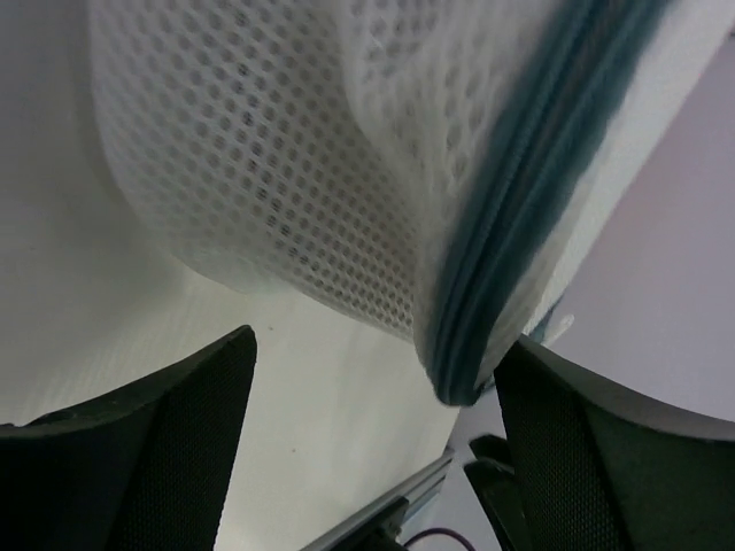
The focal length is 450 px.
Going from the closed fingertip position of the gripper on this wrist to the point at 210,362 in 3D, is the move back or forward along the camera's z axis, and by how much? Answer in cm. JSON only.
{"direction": "back", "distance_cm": 3.8}

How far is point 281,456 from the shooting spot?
262mm

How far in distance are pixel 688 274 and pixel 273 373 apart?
608mm

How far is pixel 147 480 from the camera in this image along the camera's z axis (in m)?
0.08

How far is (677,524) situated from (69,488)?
0.273ft

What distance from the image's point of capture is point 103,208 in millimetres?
128

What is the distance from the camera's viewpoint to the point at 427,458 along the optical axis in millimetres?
588

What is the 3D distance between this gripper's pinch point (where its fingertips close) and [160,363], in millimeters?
79

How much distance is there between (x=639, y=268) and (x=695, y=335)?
0.11 meters

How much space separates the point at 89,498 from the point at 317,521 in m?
0.32

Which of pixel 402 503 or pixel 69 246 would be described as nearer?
pixel 69 246

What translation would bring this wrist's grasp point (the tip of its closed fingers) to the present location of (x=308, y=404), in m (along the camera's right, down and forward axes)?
(-0.037, 0.057, 0.119)

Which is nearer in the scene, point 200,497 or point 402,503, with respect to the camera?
point 200,497

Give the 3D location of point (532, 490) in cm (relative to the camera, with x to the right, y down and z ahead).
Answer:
(3.9, 5.3, 11.1)

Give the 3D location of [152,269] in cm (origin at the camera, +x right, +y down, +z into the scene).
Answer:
(-7.3, -0.3, 14.8)

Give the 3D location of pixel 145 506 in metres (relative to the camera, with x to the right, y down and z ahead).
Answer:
(-0.041, 0.041, 0.080)

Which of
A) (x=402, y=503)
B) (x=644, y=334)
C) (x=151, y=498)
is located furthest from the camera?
(x=644, y=334)

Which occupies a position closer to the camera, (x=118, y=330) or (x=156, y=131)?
(x=156, y=131)

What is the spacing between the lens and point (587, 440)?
0.08 metres

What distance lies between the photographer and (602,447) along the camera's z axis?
0.08 meters

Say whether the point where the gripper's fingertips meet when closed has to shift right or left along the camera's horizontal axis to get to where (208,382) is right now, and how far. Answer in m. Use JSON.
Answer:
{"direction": "left", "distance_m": 0.039}

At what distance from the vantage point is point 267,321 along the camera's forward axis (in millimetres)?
208

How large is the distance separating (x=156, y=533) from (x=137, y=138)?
89 mm

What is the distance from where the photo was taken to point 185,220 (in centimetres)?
12.2

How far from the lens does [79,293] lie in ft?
0.43

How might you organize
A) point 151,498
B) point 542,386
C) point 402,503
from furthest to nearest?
point 402,503 > point 542,386 > point 151,498

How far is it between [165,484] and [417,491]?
1.816 feet
